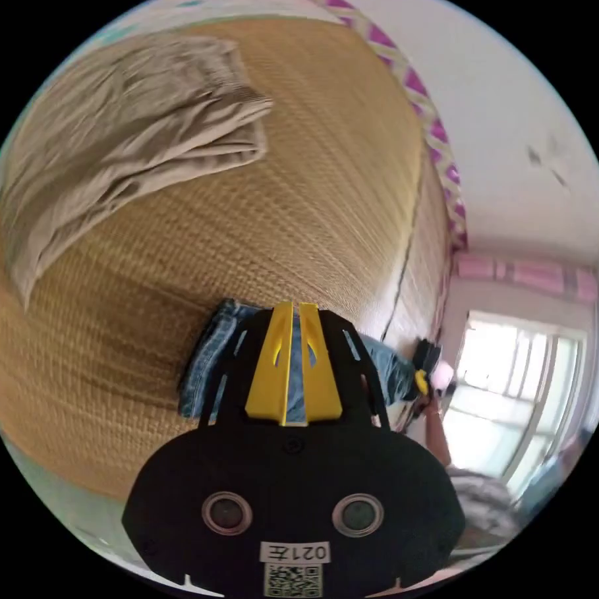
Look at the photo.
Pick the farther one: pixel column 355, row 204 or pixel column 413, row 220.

Pixel column 413, row 220.

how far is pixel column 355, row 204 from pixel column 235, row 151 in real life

Approximately 33.0 centimetres.

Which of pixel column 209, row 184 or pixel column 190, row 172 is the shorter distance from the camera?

Pixel column 190, row 172.

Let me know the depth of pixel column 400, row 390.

Approximately 87.9 centimetres.

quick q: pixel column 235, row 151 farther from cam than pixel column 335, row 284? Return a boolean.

False

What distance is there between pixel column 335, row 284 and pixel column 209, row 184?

Approximately 32.7 centimetres.

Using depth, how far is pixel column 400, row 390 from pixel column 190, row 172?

Approximately 120.4 centimetres.

